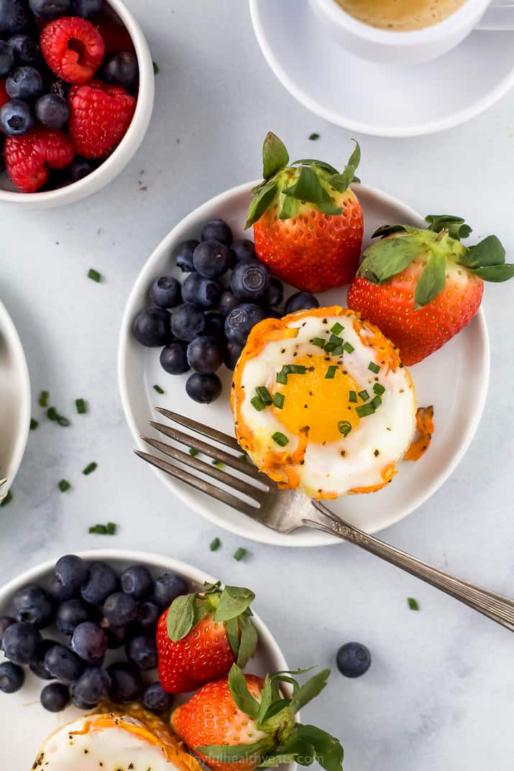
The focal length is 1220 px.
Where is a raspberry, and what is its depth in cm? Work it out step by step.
Position in the image: (98, 117)
Endpoints: (87, 157), (108, 85)
Size in the image = √((108 − 87)² + (157 − 85)²) = 75 px
Real size ≈ 3.0 cm
Depth = focal length × real size ÷ size in the image = 1220 × 3.0 ÷ 75 = 48.8 cm
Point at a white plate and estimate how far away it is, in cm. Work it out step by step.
Position in the image: (427, 376)
Endpoints: (121, 330), (470, 435)
Size in the image = √((470 − 121)² + (435 − 330)²) = 364 px
Real size ≈ 14.9 cm
Depth = focal length × real size ÷ size in the image = 1220 × 14.9 ÷ 364 = 49.9 cm
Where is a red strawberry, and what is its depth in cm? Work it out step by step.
Position in the image: (306, 220)
Endpoints: (274, 135), (326, 287)
Size in the image = √((326 − 274)² + (287 − 135)²) = 161 px
Real size ≈ 6.1 cm
Depth = focal length × real size ÷ size in the image = 1220 × 6.1 ÷ 161 = 46.2 cm
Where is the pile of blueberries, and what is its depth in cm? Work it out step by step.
Position in the image: (210, 307)
Endpoints: (169, 372), (252, 243)
Size in the image = √((252 − 169)² + (372 − 243)²) = 153 px
Real size ≈ 6.2 cm
Depth = focal length × real size ÷ size in the image = 1220 × 6.2 ÷ 153 = 49.4 cm
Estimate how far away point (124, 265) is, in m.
0.522
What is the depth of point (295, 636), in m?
0.516
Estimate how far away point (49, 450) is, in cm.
52.6
